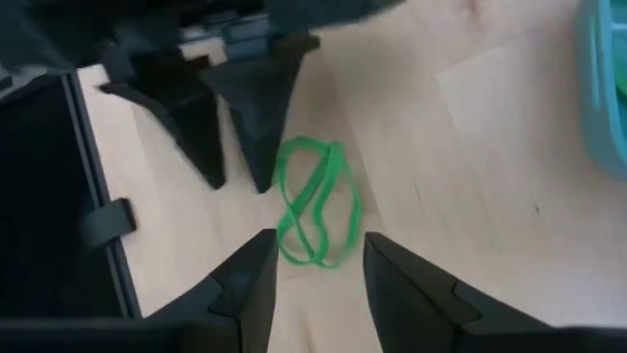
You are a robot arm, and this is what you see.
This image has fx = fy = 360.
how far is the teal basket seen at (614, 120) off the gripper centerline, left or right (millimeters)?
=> Looks like 80mm right.
